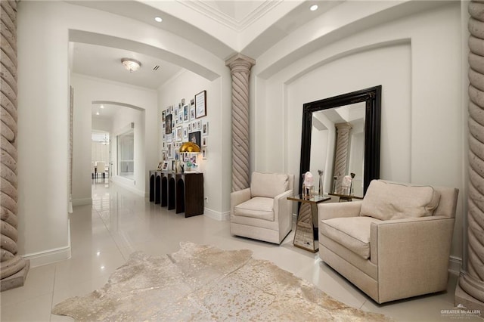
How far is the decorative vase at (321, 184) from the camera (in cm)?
277.3
